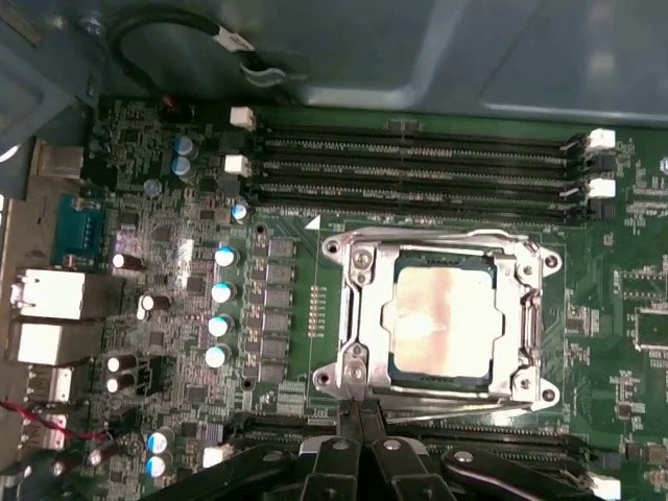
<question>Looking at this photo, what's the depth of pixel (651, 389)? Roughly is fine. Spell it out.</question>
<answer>seventeen centimetres</answer>
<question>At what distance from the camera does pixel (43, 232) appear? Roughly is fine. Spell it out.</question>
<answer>sixteen centimetres</answer>
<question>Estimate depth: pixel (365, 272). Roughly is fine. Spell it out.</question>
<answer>seventeen centimetres</answer>
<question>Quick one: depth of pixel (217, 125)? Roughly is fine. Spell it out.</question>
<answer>nineteen centimetres</answer>
